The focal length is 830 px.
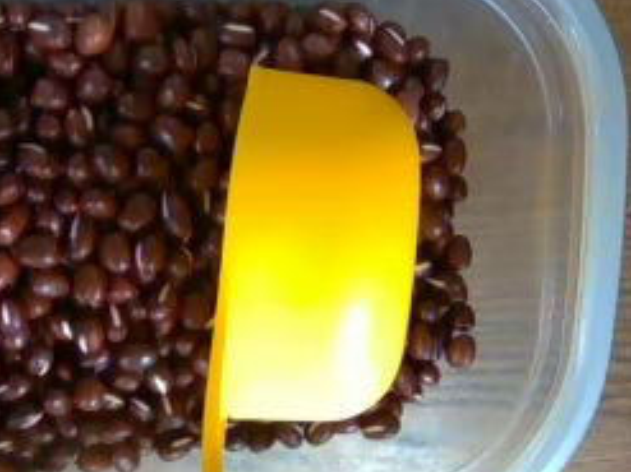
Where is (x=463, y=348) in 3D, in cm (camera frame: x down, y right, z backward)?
(2.4, 3.2, -18.2)

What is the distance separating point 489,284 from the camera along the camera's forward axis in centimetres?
23.4

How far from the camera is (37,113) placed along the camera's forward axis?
14.6 cm

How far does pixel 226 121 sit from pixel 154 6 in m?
0.025

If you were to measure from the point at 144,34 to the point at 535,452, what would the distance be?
10.6 centimetres

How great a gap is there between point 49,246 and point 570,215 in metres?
0.094

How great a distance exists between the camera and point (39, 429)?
0.158m

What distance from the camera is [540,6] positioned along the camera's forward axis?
0.139 metres

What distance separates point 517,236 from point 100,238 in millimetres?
125

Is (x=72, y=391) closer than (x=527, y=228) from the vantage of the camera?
Yes

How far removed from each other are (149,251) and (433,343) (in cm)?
6.5

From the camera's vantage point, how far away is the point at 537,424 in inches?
6.28

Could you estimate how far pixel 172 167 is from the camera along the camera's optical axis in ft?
0.508

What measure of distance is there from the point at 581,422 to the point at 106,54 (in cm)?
10.9

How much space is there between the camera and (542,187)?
0.763ft

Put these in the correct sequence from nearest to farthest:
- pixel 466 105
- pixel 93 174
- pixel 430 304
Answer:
pixel 93 174 < pixel 430 304 < pixel 466 105

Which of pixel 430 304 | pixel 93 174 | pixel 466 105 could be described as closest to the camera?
pixel 93 174

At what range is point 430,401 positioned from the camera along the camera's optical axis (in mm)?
236

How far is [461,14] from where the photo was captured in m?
0.212

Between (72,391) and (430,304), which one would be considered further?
(430,304)

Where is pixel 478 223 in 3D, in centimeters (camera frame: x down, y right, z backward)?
(-0.3, 4.3, -22.8)

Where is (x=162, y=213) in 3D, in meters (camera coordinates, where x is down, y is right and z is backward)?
(-0.004, -0.029, -0.153)

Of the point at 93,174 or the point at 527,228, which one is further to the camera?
the point at 527,228
